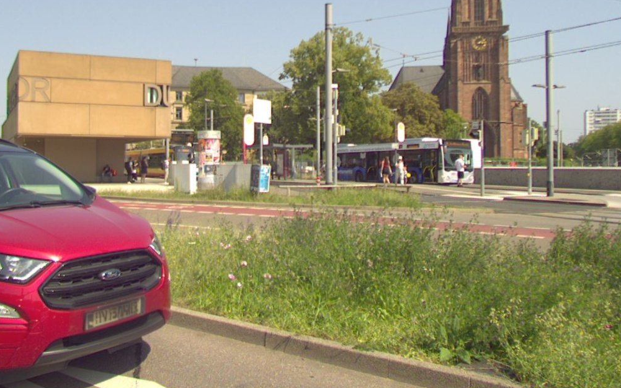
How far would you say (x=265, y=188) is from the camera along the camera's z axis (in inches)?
819

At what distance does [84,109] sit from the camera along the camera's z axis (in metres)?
34.5

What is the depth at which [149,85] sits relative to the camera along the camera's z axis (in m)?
36.5

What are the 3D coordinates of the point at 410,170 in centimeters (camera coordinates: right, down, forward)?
(620, -148, 4111)

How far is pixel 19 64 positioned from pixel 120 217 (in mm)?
32975

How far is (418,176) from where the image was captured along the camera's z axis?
40.3 m

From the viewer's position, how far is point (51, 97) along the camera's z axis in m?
33.5

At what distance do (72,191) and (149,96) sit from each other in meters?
33.2

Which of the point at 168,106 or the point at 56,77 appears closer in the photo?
the point at 56,77

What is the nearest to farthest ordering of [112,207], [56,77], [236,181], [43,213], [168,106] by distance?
[43,213] → [112,207] → [236,181] → [56,77] → [168,106]

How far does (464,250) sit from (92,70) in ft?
105

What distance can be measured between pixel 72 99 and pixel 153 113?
16.2 ft

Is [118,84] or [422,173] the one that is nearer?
[118,84]

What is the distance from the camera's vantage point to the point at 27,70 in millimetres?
32744

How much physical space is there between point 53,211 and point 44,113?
3264cm

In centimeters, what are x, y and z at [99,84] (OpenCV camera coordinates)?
(-1245, -626, 3489)

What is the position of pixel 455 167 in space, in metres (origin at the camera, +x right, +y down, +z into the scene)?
(8.11, -1.57, 37.16)

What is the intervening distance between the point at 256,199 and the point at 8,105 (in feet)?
91.7

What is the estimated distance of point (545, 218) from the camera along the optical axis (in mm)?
19107

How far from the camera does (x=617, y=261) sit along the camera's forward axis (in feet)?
18.8

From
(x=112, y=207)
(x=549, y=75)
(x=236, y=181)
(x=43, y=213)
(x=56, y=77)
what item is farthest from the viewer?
(x=56, y=77)

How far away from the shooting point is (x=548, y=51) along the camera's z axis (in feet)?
94.4

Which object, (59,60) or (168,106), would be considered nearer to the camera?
(59,60)
